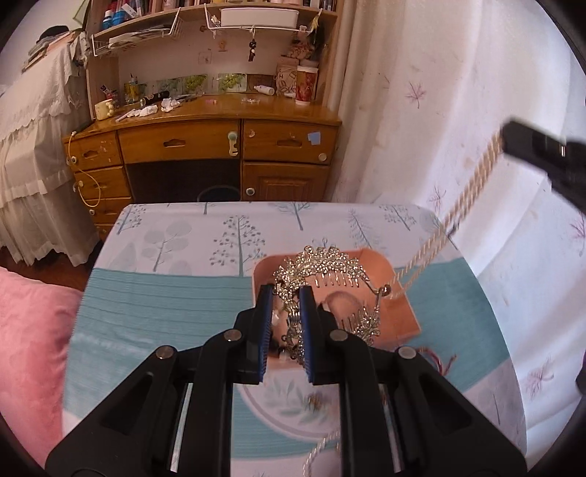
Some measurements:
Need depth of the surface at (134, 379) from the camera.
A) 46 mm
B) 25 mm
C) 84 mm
A
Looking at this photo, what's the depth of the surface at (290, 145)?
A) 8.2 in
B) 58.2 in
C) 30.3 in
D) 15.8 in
C
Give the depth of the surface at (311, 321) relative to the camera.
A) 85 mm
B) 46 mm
A
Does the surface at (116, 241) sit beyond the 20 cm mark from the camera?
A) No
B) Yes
B
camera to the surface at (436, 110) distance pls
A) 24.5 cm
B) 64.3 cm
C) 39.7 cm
C
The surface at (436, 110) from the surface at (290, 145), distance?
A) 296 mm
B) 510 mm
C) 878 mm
B
